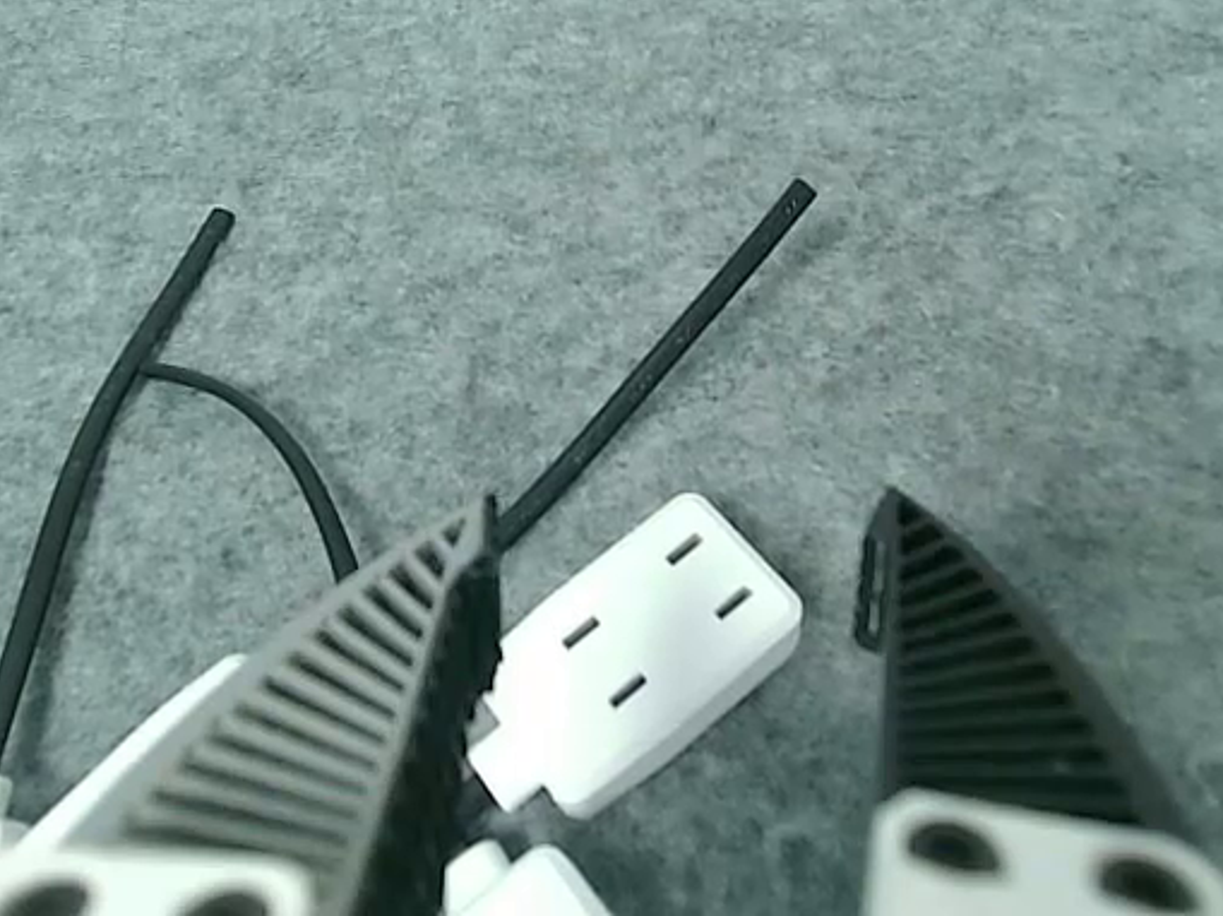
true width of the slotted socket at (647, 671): 3 cm
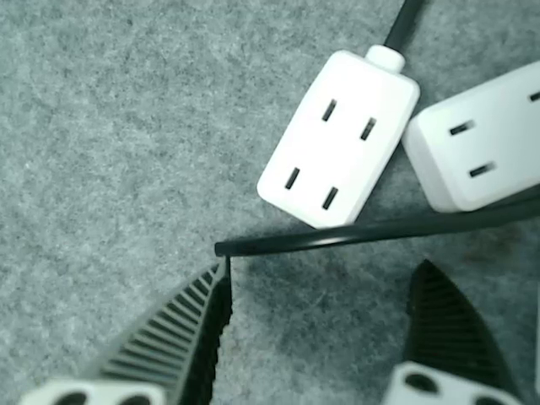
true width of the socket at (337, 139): 3 cm
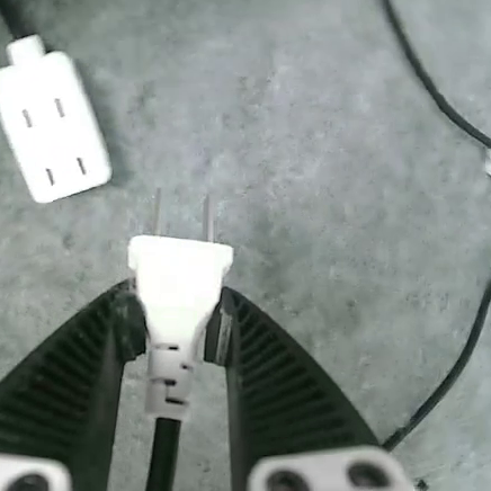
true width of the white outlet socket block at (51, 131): 3 cm
